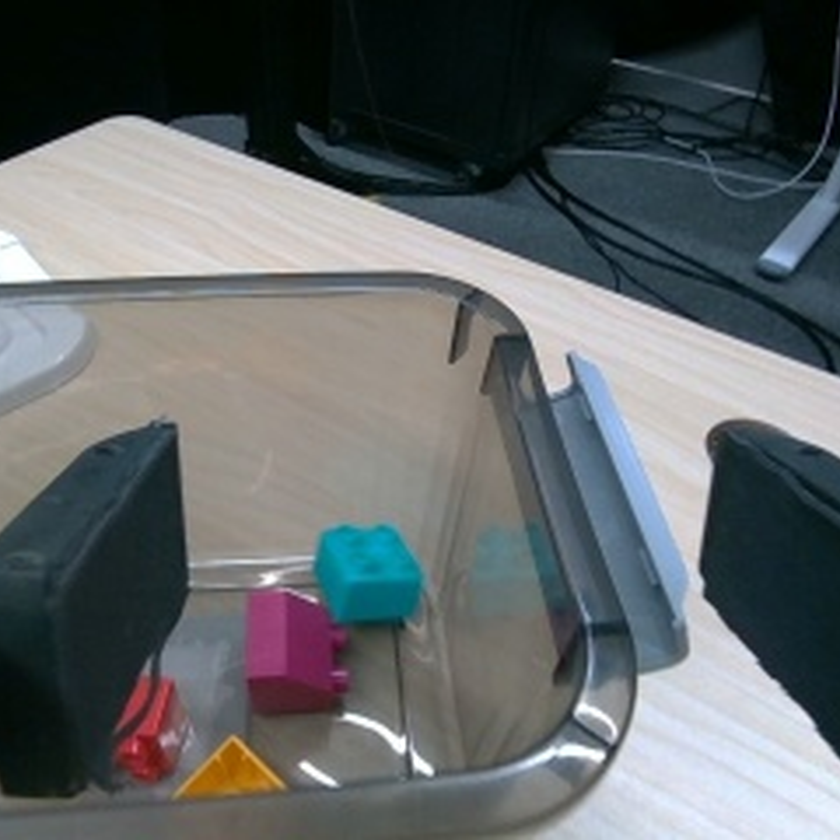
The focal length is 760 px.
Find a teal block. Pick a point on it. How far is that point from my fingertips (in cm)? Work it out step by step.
Where the fingertips would meet: at (436, 477), depth ≈ 11.2 cm
Teal block: at (369, 572), depth ≈ 28.2 cm
Forward = object depth - fingertip depth = 28.2 - 11.2 = 17.0 cm
Right of the fingertips ≈ -1.1 cm
Down from the fingertips ≈ 4.8 cm
Straight-line distance = √(forward² + right² + down²) = √(17.0² + (-1.1)² + 4.8²) = 17.7 cm
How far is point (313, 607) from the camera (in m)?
0.27
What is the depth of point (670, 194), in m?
1.83
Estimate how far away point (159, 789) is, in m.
0.25
